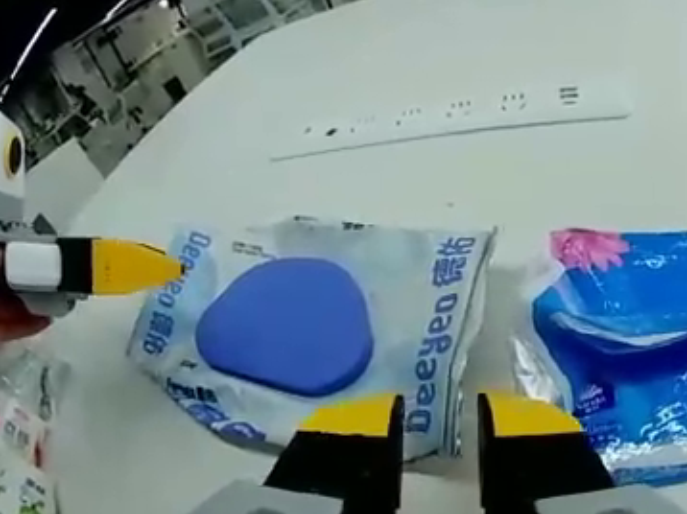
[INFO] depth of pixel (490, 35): 14.2 inches.
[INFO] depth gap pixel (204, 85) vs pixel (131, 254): 22.8 inches.
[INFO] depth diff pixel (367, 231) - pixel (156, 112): -151.6 inches.
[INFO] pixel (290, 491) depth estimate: 2.6 inches.
